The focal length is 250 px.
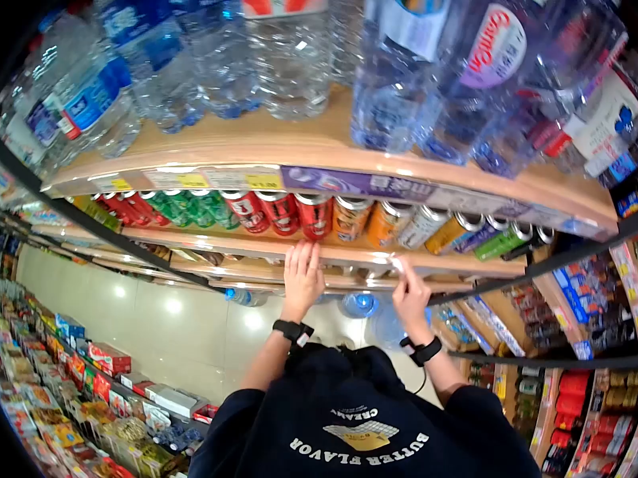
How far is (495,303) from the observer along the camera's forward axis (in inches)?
30.85

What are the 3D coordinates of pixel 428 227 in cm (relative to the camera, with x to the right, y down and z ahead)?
(16.2, -1.7, 34.1)

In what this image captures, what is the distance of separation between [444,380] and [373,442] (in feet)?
0.722

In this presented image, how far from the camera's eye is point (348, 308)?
114.3 centimetres

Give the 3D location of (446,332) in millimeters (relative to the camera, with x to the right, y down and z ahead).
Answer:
(694, 518, 1149)

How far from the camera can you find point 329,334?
4.344 feet

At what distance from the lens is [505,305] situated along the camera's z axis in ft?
2.354

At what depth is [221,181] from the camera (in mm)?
200

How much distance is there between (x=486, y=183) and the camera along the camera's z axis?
0.565ft

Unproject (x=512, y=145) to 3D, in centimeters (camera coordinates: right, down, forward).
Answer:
(20.2, -10.2, 18.7)

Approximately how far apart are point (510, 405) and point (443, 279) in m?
0.771

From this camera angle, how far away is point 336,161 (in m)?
0.170

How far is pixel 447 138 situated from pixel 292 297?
1.197 ft

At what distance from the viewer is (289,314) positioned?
0.447m

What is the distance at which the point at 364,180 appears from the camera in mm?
185
